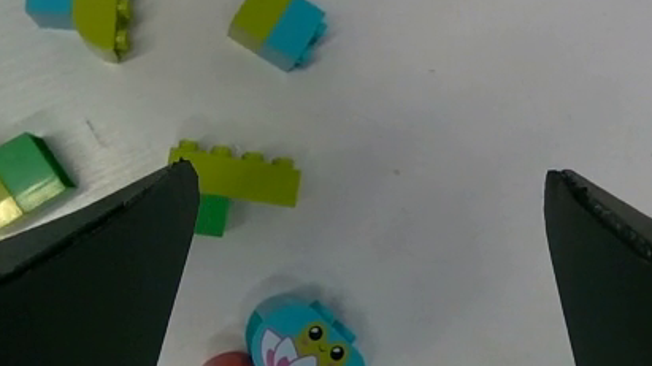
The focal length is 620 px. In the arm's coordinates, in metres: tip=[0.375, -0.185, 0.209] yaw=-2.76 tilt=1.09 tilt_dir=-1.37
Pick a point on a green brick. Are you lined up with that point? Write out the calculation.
Green brick: at (24, 163)
Going straight down, the gripper lands at: (277, 196)
Offset right in the picture ~ -0.111 m
Offset up in the picture ~ 0.012 m
Picture right, in the arm's axes = (cos(yaw), sin(yaw)) = (cos(-2.76), sin(-2.76)) = (-0.928, -0.372)
Picture up, in the arm's axes = (-sin(yaw), cos(yaw)) = (0.372, -0.928)
Move = offset right * picture right + offset up * picture up = -0.111 * (-0.928, -0.372) + 0.012 * (0.372, -0.928) = (0.107, 0.030) m
New position = tip + move = (0.375, -0.185) + (0.107, 0.030) = (0.482, -0.155) m
Distance to move = sqrt(0.107**2 + 0.030**2) = 0.111 m
Lined up (within 0.02 m)? 0.111 >= 0.02, so no
